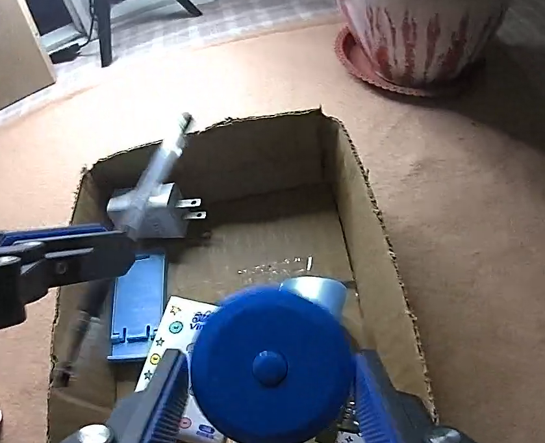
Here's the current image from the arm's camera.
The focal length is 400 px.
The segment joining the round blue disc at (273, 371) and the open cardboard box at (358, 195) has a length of 13 cm.
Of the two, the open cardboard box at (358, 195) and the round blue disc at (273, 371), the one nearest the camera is the round blue disc.
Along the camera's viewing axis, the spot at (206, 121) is 35 cm out.
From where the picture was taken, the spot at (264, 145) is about 25 cm away.
